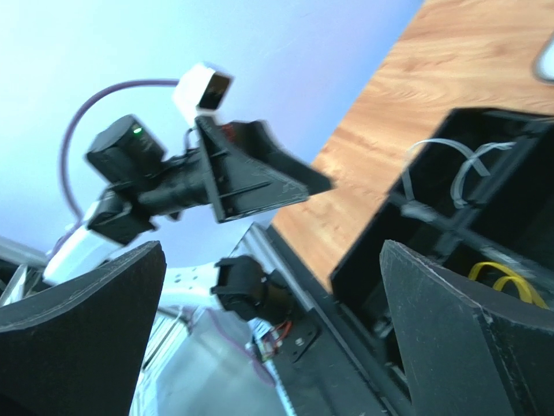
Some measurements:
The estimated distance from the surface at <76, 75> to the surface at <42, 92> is 7.0 centimeters.
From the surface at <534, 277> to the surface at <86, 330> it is 34.0 centimeters.
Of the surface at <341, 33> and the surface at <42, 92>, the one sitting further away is the surface at <341, 33>.
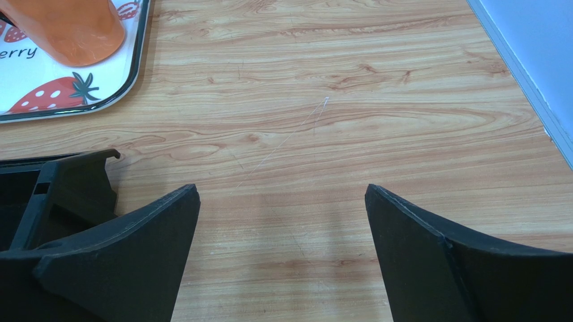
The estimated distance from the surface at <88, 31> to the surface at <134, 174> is 15.2 centimeters.
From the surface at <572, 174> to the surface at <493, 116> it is 7.3 centimeters.
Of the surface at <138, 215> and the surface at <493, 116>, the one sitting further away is the surface at <493, 116>.
